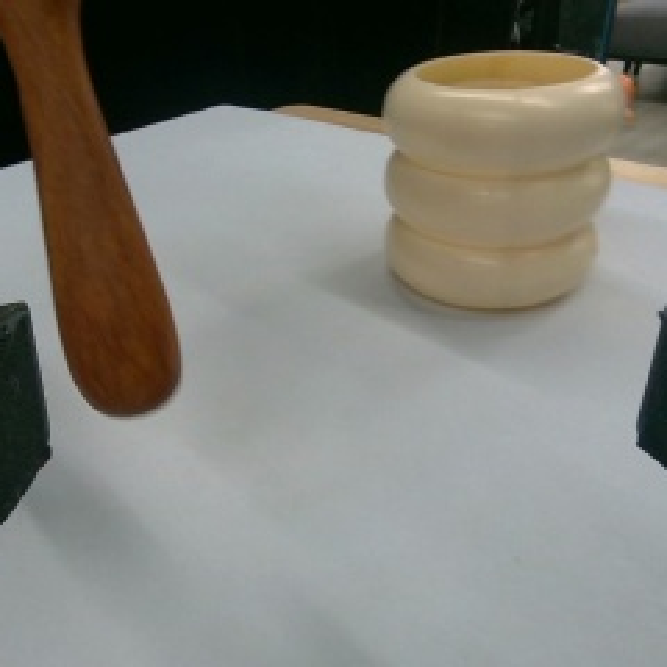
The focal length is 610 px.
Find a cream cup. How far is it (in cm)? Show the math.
Pixel: (501, 165)
Endpoints: (384, 180), (610, 180)
Apparent size = 610 - 384 = 226 px
Real size ≈ 9.8 cm
Distance = focal length × real size / apparent size = 610 × 9.8 / 226 = 26.5 cm
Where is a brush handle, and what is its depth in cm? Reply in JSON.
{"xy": [90, 234], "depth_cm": 14.8}
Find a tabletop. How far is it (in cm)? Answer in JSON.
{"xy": [379, 487], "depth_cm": 20.4}
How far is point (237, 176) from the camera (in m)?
0.471
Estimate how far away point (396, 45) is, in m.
1.169
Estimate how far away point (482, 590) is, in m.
0.170
